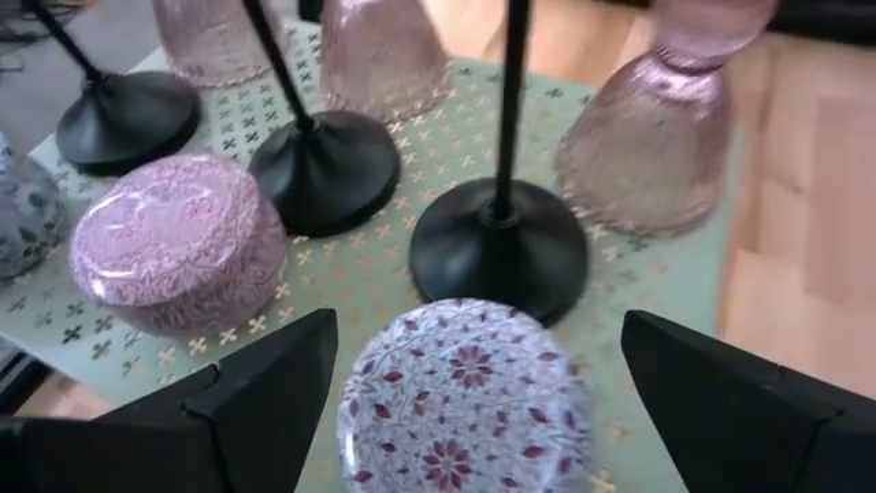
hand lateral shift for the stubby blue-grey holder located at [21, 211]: left: 17.6 centimeters
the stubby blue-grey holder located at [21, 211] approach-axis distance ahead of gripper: 7.0 centimeters
